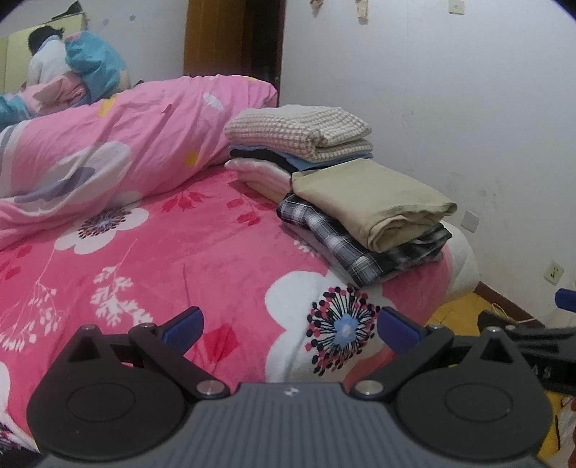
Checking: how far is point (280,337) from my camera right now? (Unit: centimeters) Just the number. 29.0
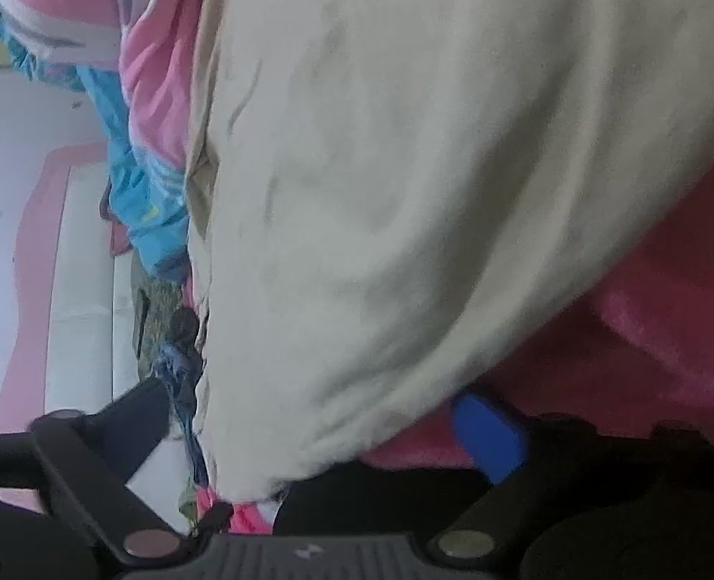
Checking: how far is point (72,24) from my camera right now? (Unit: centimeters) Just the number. 56.7
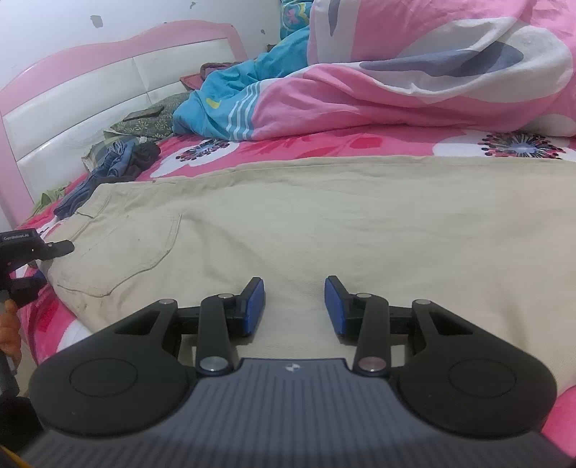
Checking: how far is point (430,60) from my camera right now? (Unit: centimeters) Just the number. 27.7
